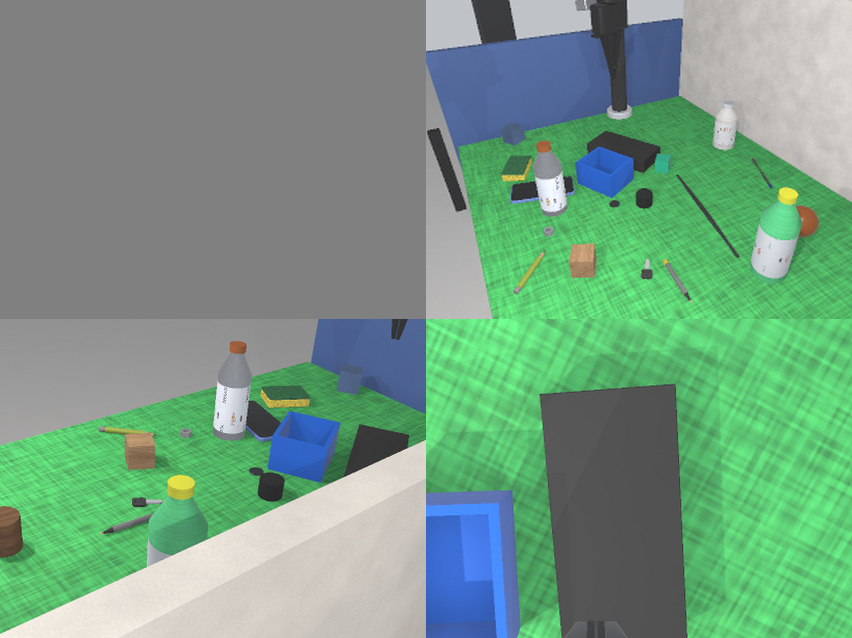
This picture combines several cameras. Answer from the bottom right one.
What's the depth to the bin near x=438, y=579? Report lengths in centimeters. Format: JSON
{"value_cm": 39.2}

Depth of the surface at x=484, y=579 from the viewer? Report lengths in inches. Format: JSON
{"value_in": 15.6}

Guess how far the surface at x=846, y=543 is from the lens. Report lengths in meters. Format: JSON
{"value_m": 0.427}

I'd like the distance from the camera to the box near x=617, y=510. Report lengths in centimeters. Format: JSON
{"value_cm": 36.6}

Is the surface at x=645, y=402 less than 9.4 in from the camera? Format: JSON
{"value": false}

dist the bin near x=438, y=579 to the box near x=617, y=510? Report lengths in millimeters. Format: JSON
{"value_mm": 157}

